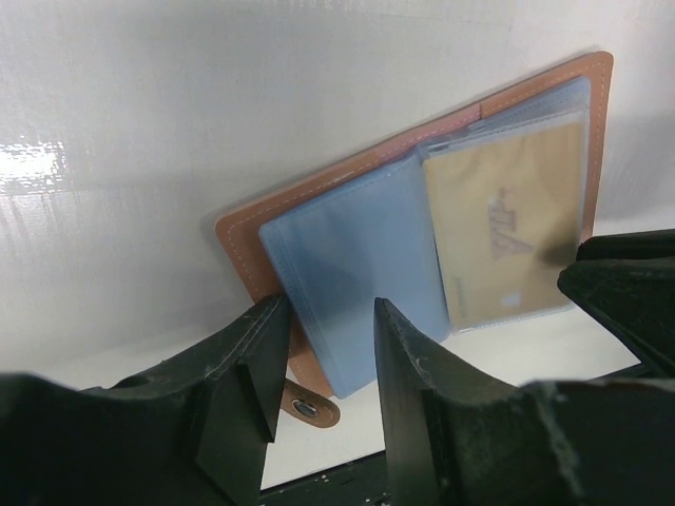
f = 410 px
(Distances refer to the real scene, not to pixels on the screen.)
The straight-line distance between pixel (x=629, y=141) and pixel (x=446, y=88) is 0.11 m.
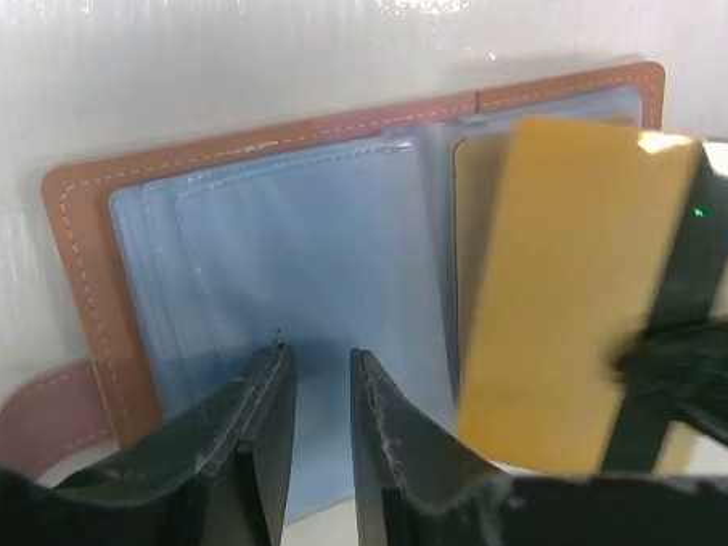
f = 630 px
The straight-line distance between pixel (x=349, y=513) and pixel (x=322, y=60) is 0.12 m.
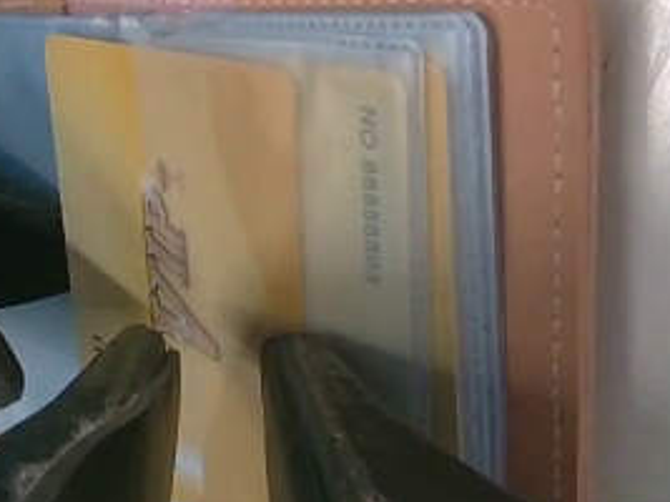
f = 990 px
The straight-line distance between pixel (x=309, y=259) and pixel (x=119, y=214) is 0.04 m.
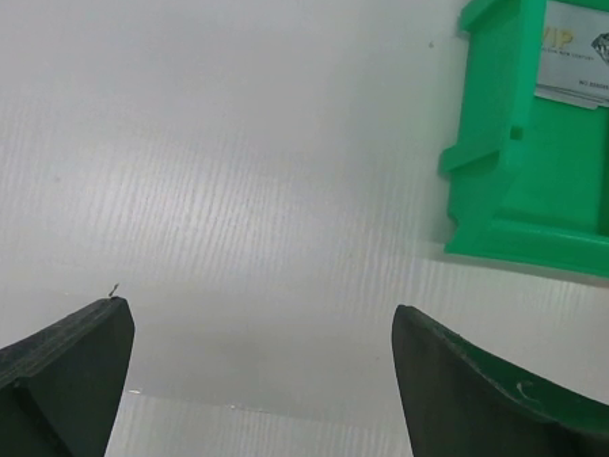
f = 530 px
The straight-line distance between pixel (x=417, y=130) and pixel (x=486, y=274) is 0.10 m.
